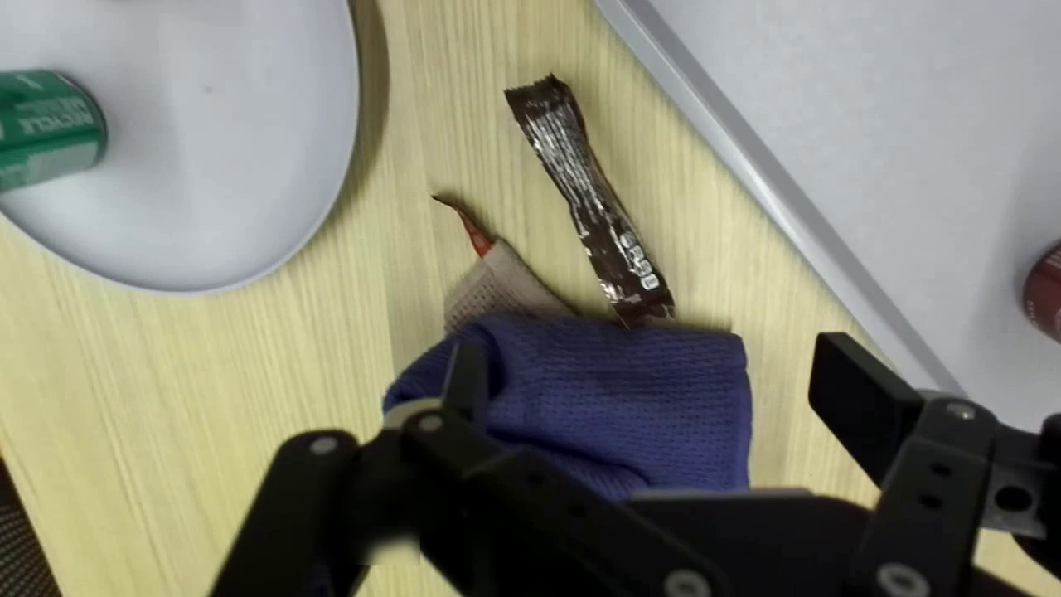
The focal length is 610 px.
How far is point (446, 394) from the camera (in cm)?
12.9
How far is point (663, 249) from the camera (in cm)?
32.7
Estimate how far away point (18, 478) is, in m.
0.463
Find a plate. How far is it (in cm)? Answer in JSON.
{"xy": [241, 182], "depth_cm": 34.5}
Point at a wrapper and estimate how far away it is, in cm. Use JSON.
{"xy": [591, 203], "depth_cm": 29.3}
